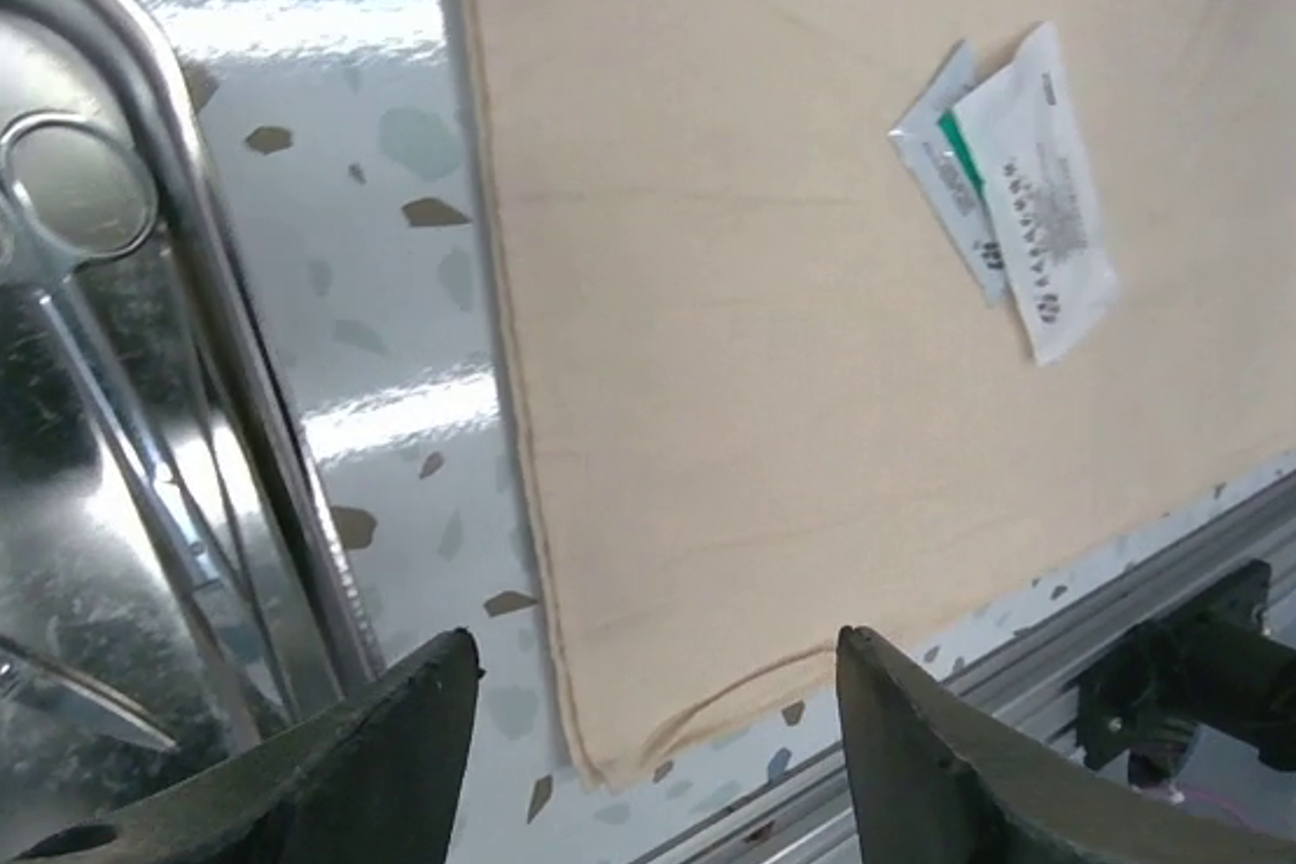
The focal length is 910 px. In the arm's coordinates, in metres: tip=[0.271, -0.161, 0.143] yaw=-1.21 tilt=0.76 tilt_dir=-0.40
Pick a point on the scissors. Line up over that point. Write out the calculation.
Scissors: at (43, 258)
Going straight down, the gripper lands at: (410, 443)
Offset right in the picture ≈ -0.076 m
Offset up in the picture ≈ 0.054 m
Picture right, in the arm's axes = (cos(yaw), sin(yaw)) = (cos(-1.21), sin(-1.21)) = (0.353, -0.936)
Picture up, in the arm's axes = (-sin(yaw), cos(yaw)) = (0.936, 0.353)
Move = offset right × picture right + offset up × picture up = -0.076 × (0.353, -0.936) + 0.054 × (0.936, 0.353) = (0.024, 0.090) m
Target = tip + move = (0.271, -0.161) + (0.024, 0.090) = (0.295, -0.071) m
Length of the move = √(0.024² + 0.090²) = 0.093 m
Lined up before the move (within 0.02 m)? 0.093 ≥ 0.02, so no
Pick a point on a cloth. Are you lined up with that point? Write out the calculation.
Cloth: at (790, 437)
Going straight down, the gripper lands at: (410, 443)
Offset right in the picture ≈ 0.136 m
Offset up in the picture ≈ -0.018 m
Picture right, in the arm's axes = (cos(yaw), sin(yaw)) = (cos(-1.21), sin(-1.21)) = (0.353, -0.936)
Picture up, in the arm's axes = (-sin(yaw), cos(yaw)) = (0.936, 0.353)
Move = offset right × picture right + offset up × picture up = 0.136 × (0.353, -0.936) + (-0.018) × (0.936, 0.353) = (0.031, -0.134) m
Target = tip + move = (0.271, -0.161) + (0.031, -0.134) = (0.302, -0.295) m
Length of the move = √(0.031² + (-0.134)²) = 0.138 m
Lined up (within 0.02 m)? 0.138 ≥ 0.02, so no
